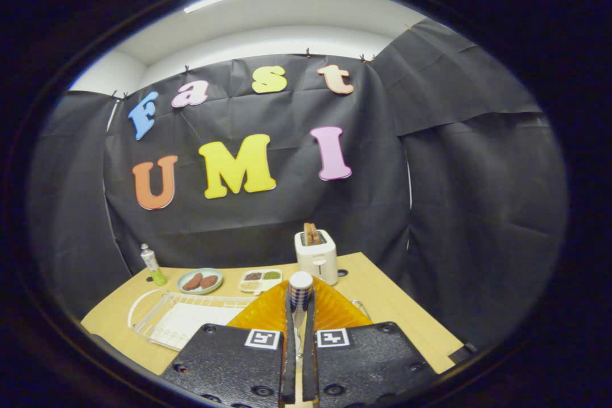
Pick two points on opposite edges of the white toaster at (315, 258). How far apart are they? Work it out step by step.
Actual size: about 11.8 cm
Endpoints: (298, 260), (336, 256)
Size in the image = sqrt((336 - 298)^2 + (260 - 256)^2) = 38 px
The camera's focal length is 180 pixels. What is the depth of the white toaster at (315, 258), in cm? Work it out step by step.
Depth = focal length * actual size / size in the image = 180 * 11.8 / 38 = 55.9 cm
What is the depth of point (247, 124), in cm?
76.5
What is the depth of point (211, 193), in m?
0.780
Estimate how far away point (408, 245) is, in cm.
93.6
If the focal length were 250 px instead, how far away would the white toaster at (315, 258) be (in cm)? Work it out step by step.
Depth = focal length * actual size / size in the image = 250 * 11.8 / 38 = 77.6 cm
